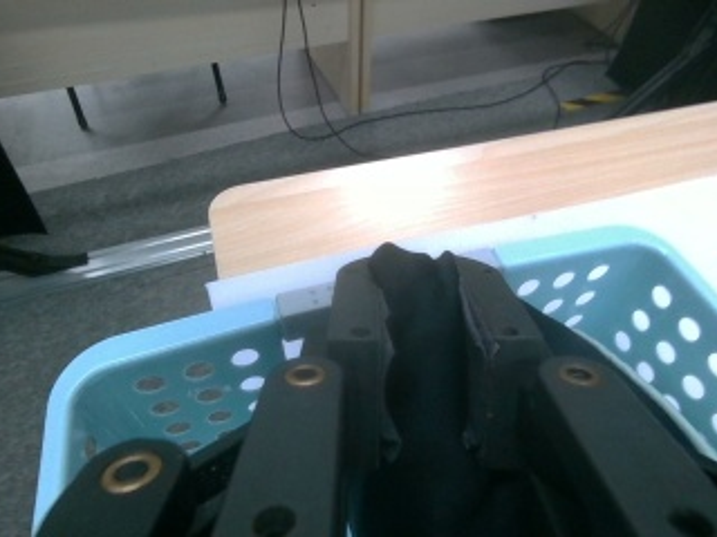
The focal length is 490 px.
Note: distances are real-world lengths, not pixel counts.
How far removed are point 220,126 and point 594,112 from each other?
1190 mm

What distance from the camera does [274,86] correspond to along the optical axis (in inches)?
62.14

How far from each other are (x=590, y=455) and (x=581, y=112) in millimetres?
1747

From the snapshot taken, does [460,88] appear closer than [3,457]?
No

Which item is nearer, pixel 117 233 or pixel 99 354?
pixel 99 354

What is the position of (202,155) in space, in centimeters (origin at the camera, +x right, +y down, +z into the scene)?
(-43.2, -31.4, 135.0)

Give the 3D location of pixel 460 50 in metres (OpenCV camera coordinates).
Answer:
(0.382, -0.817, 1.798)

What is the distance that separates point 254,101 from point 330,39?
349 millimetres

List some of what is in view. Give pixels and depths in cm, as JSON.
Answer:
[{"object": "turquoise basket", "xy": [666, 325], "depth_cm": 17.8}]

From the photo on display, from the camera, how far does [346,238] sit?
316mm

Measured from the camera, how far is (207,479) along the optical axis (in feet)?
0.21

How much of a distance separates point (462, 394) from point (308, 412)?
1.42 inches

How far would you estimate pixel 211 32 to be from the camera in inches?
45.55

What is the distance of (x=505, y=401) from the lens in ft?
0.26

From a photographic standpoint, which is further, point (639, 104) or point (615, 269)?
point (639, 104)

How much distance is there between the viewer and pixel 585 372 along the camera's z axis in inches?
2.72

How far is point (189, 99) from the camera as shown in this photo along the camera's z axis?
1515 mm

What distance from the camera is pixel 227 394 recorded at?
6.71 inches
